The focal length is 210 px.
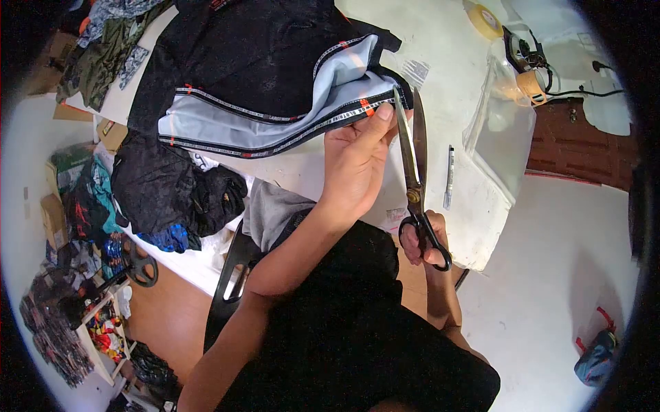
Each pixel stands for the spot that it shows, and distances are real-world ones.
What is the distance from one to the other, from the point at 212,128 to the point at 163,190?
857 mm

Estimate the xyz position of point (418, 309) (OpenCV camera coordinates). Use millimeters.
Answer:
(203, 202, 379)

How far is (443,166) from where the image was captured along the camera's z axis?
0.391 m

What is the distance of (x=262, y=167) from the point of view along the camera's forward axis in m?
0.364

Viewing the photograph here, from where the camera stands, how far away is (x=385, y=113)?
0.546ft

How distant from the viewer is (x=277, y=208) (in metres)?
0.424

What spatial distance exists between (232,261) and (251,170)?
11.14 inches

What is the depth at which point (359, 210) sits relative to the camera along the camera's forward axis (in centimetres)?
22.5

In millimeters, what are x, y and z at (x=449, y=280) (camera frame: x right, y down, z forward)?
(223, 118, 309)

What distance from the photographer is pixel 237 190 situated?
1.014m

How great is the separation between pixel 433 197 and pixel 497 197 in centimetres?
24.2

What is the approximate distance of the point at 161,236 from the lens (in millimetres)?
943

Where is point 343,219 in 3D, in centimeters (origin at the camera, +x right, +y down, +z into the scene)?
(2.3, 0.7, 22.6)

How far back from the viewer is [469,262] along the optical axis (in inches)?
17.97

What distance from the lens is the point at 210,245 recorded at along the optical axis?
1.046m

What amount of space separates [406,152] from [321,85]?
0.376 feet
